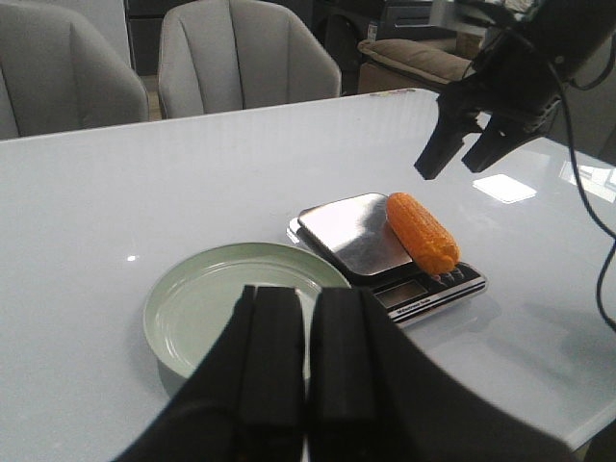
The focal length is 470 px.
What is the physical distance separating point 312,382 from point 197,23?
4.054 feet

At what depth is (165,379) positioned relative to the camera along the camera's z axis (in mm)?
397

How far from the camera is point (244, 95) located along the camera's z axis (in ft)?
4.23

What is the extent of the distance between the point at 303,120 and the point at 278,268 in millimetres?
501

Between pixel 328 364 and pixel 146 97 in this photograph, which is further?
pixel 146 97

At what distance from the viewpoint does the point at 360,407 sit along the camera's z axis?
7.6 cm

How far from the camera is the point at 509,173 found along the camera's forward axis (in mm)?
797

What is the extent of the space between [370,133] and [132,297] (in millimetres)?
579

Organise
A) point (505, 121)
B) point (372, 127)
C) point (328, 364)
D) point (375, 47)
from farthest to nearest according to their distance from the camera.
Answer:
point (375, 47) → point (372, 127) → point (505, 121) → point (328, 364)

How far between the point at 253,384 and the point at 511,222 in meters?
0.65

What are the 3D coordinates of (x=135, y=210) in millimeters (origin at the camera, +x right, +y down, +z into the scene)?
(-231, 1, 630)

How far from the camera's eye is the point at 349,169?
77.5 centimetres

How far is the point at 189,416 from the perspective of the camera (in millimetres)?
69

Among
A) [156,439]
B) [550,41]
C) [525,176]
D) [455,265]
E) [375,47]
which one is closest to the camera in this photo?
[156,439]

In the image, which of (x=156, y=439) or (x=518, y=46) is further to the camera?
(x=518, y=46)

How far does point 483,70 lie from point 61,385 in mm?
428

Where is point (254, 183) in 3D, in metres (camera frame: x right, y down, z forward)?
(-0.082, -0.040, 0.716)

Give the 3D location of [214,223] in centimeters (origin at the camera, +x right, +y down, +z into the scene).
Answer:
(-12.3, 1.8, 61.3)

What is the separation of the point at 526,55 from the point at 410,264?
23.4 cm

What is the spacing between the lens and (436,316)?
489 mm

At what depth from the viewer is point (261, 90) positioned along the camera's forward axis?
129.0cm

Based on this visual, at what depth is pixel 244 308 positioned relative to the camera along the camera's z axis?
10.0 centimetres

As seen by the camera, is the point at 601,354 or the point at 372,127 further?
the point at 372,127
